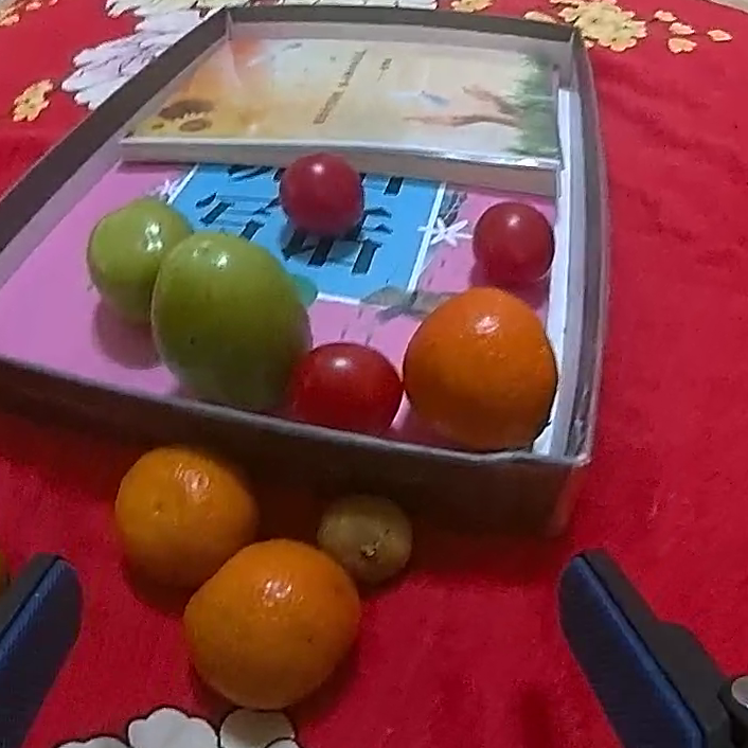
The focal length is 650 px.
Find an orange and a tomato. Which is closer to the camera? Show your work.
Orange: at (269, 628), depth: about 13.0 cm
Tomato: at (345, 385), depth: about 16.5 cm
Compare the depths: 13.0 < 16.5
Closer: orange
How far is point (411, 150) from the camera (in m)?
0.254
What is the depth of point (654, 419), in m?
0.174
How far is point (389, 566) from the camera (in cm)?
15.3
